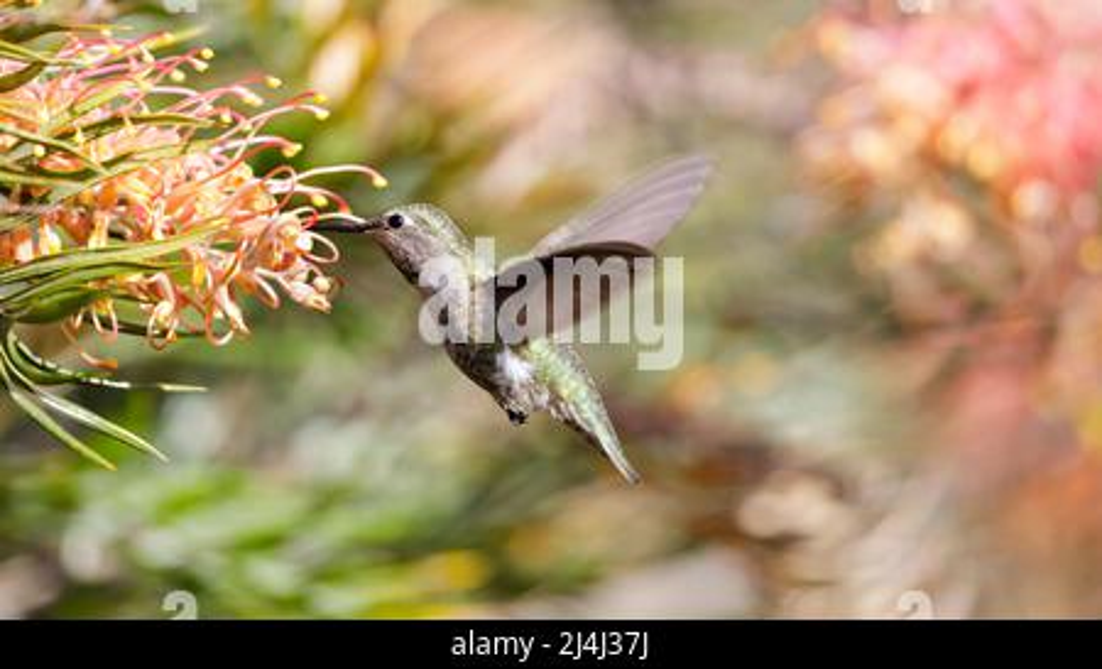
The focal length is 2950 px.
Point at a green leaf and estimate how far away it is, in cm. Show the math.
Pixel: (99, 425)
Opposite edges: (37, 393), (167, 459)
Size in the image = √((167 - 37)² + (459 - 393)²) = 146 px
Actual size ≈ 3.0 cm
Distance from the camera = focal length · actual size / size in the image = 2950 · 3.0 / 146 = 60.6 cm
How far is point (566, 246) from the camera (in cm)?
70.0
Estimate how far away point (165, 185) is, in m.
0.67
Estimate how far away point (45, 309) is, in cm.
62.2
